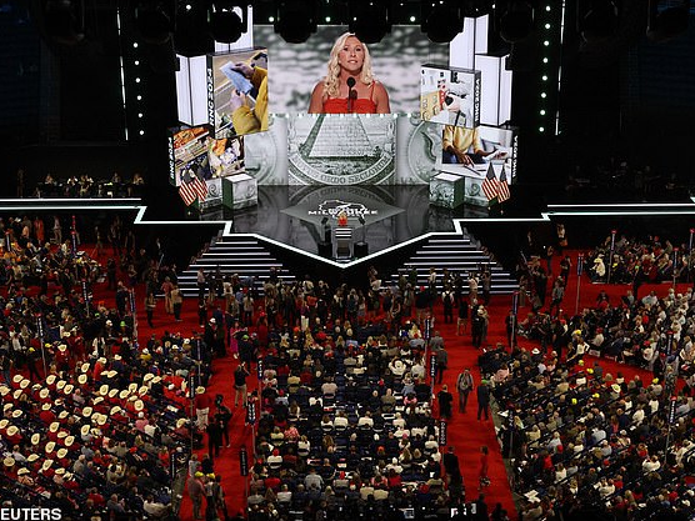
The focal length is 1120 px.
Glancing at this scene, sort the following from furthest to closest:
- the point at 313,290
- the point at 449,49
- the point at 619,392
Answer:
the point at 449,49 > the point at 313,290 > the point at 619,392

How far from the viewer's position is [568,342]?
27768mm

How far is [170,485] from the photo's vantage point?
2196 cm

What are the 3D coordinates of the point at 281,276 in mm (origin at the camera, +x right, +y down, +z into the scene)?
(-1912, 473, 32781)

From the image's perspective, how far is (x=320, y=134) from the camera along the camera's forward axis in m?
37.4

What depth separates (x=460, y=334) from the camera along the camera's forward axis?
29757 mm

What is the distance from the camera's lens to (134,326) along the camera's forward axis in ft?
92.9

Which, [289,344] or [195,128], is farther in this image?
[195,128]

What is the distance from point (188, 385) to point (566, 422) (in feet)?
27.8

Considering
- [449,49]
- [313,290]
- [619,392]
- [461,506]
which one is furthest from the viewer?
[449,49]

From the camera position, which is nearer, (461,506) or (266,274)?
(461,506)

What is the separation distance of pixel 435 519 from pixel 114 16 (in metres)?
22.9

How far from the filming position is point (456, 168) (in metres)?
36.1

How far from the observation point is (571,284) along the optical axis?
33251 millimetres

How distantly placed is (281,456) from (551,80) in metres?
18.3

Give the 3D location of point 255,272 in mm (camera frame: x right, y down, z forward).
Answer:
(-2677, 364, 32792)

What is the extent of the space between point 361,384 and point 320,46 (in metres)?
14.6

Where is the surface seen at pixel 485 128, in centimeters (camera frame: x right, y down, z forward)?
(431, -414, 3503)

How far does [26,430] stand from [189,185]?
1282 centimetres

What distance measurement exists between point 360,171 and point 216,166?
5.54 m

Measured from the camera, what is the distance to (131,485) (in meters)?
21.3

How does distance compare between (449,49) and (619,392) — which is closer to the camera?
(619,392)

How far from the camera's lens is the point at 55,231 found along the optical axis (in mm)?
35135
